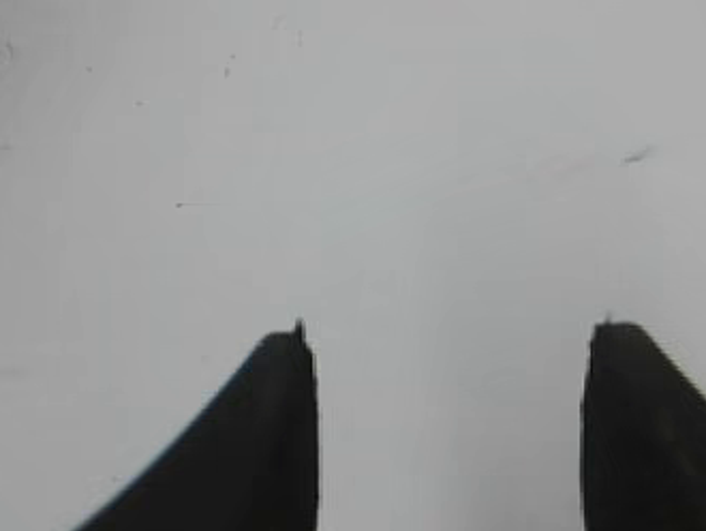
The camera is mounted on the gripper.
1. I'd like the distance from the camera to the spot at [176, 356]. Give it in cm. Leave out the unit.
36.9
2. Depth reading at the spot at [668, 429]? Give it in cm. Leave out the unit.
9.3
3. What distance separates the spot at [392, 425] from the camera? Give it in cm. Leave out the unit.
34.7
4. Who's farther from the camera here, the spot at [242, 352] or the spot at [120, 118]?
spot at [120, 118]
